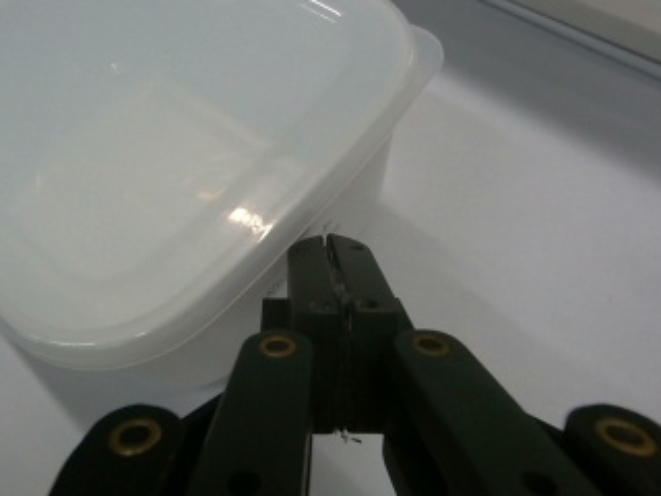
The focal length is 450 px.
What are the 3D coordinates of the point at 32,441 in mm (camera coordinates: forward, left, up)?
(127, 91, -59)

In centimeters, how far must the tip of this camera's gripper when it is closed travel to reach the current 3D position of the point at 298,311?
3.5

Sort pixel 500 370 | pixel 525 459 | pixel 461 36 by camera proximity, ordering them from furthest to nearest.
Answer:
pixel 461 36
pixel 500 370
pixel 525 459

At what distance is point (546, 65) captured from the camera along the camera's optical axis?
18.8 centimetres

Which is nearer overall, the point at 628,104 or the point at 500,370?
the point at 500,370

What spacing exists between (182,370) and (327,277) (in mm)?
62

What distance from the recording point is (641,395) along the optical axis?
0.438 ft

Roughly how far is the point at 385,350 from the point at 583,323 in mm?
94

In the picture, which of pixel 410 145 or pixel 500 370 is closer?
pixel 500 370

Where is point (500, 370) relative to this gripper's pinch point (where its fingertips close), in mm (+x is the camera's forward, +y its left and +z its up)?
(24, -52, -30)

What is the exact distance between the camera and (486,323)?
14.3 centimetres

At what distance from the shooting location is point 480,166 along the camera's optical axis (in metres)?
0.168

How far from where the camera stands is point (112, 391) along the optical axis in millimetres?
125

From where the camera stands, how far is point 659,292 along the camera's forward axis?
14.7 centimetres

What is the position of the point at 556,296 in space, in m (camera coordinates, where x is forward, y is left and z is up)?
(0.146, -0.070, -0.015)

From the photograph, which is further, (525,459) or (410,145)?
(410,145)

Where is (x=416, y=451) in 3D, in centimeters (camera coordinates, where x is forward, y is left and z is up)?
(6.7, -1.2, -3.0)

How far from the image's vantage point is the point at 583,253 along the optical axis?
15.3 centimetres

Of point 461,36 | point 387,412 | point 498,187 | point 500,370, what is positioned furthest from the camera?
point 461,36

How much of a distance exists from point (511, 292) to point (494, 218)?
0.027 meters

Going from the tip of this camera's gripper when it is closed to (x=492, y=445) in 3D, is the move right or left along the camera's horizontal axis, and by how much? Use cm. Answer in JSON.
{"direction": "right", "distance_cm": 2.1}

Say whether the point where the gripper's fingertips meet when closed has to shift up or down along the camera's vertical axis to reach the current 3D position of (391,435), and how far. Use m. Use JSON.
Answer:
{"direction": "down", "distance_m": 0.024}

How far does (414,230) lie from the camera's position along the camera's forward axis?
15.7 centimetres

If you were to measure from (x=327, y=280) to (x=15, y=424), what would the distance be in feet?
0.377

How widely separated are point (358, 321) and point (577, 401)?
9.1 cm

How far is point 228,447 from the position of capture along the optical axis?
0.051m

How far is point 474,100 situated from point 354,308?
0.440 feet
